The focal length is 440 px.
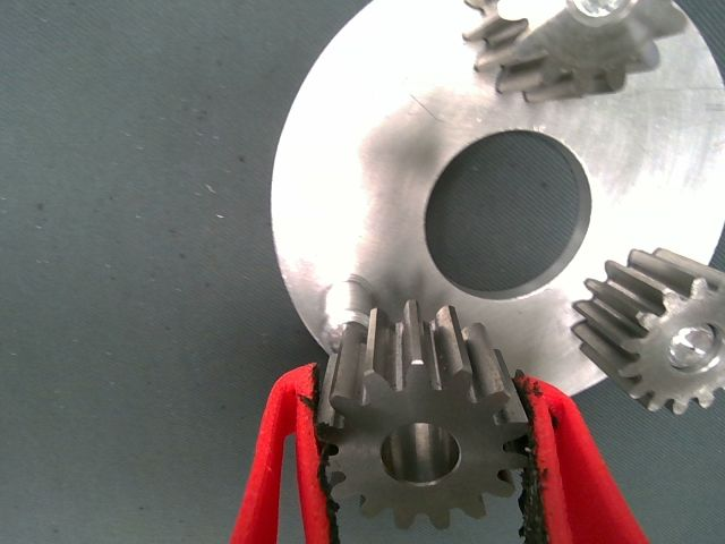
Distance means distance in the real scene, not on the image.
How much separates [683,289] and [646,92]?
0.056m

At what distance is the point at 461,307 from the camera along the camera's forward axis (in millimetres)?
143

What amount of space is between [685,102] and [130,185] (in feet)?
0.532

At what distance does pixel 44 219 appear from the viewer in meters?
0.129

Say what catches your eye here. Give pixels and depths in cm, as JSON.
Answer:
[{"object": "round silver plate", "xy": [340, 183], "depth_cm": 12.7}, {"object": "smaller gear", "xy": [419, 419], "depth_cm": 8.0}, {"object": "bare short peg", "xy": [349, 305], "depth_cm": 11.3}]

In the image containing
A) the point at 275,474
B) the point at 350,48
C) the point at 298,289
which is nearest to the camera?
the point at 275,474

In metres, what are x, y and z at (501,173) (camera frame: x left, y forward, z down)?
(-0.040, 0.135, -0.032)

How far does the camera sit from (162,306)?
14.1 centimetres

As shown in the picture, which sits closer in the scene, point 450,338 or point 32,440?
point 450,338

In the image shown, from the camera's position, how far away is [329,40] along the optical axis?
4.68 inches

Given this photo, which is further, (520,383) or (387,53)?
(387,53)

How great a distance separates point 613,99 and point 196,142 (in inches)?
4.68

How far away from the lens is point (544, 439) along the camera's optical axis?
0.246 ft

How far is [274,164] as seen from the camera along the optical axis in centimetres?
12.5

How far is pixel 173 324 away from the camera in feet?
0.469

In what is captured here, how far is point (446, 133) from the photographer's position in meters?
0.124

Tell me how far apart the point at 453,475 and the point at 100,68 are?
13.3 cm

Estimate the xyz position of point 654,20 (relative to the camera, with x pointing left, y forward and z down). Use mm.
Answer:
(-60, 92, -54)
